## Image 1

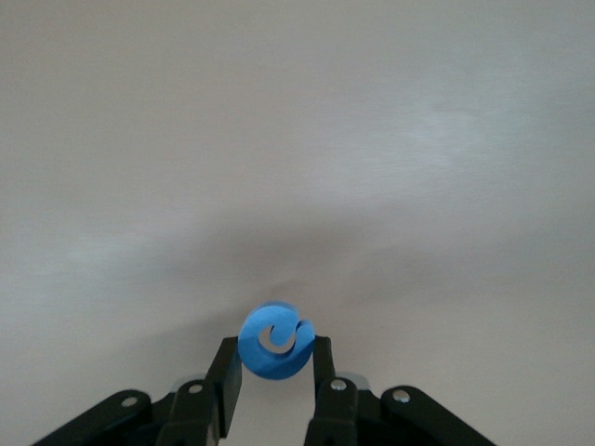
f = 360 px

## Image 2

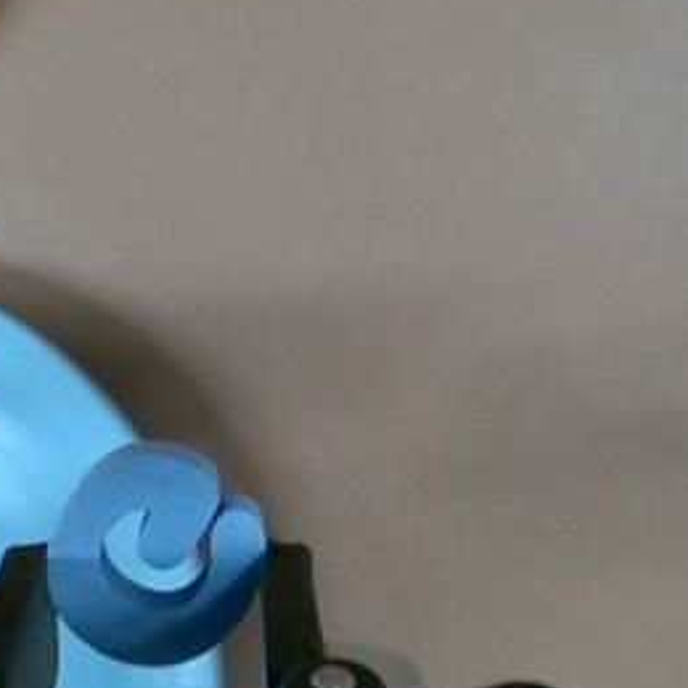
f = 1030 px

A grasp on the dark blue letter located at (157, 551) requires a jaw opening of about 3.1 centimetres.
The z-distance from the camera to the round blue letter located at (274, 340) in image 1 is 15.2 centimetres.
